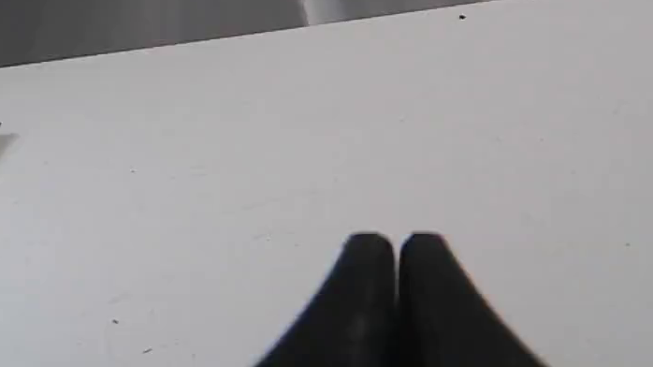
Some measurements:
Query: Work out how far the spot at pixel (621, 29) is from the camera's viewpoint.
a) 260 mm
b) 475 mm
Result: b
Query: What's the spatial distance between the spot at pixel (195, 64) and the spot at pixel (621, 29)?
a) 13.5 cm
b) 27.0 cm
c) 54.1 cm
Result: b
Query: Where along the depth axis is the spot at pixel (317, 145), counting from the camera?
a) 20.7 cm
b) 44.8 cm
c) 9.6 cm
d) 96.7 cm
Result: b
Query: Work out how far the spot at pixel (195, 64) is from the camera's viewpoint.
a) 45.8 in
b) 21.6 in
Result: b
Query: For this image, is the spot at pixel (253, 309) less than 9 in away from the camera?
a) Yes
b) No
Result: b
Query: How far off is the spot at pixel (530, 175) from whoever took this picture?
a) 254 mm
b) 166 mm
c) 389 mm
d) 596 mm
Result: c
